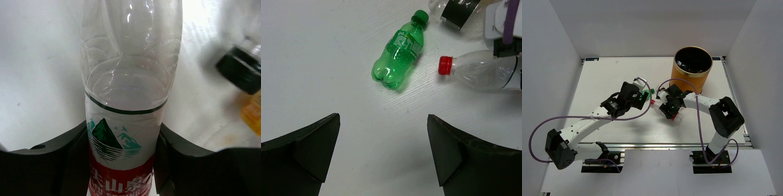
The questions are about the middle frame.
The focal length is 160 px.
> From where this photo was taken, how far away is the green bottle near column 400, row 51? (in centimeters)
About 28 cm
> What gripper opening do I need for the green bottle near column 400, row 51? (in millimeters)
About 59 mm
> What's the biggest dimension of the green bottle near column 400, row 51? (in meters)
About 0.16 m
